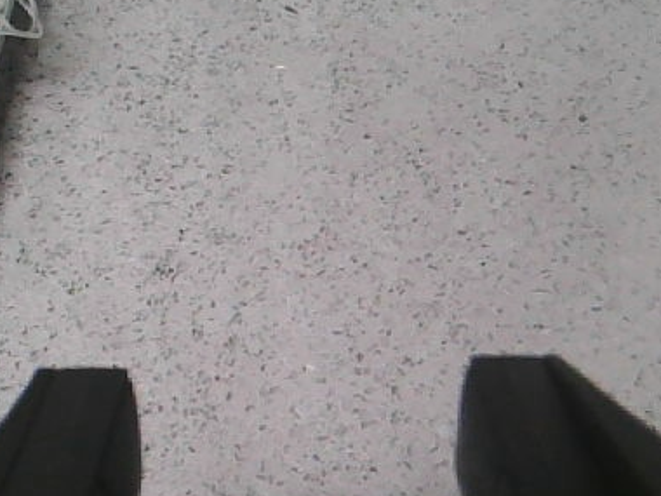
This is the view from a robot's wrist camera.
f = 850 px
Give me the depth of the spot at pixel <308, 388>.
27.2 cm
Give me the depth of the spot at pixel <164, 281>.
28.9 cm
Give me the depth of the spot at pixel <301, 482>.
25.7 cm
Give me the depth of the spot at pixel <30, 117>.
32.1 cm
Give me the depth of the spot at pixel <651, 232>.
31.0 cm
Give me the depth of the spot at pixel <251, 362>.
27.5 cm
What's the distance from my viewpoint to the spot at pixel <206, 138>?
32.1 cm
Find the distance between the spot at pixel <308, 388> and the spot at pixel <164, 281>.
6.1 cm
